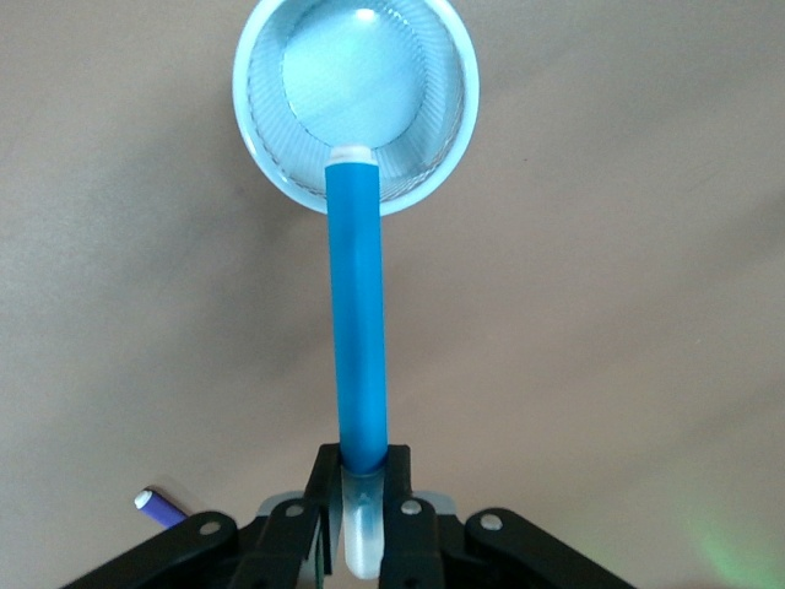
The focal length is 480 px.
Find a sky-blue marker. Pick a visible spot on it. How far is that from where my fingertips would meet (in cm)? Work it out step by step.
Where the fingertips would meet: at (364, 469), depth ≈ 16.4 cm
Sky-blue marker: at (352, 171), depth ≈ 12.9 cm
Forward = object depth - fingertip depth = 12.9 - 16.4 = -3.5 cm
Right of the fingertips ≈ -0.1 cm
Down from the fingertips ≈ -9.4 cm
Distance = √(forward² + right² + down²) = √((-3.5)² + (-0.1)² + (-9.4)²) = 10.0 cm
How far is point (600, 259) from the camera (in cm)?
32.0
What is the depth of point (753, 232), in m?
0.32
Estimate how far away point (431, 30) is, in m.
0.19
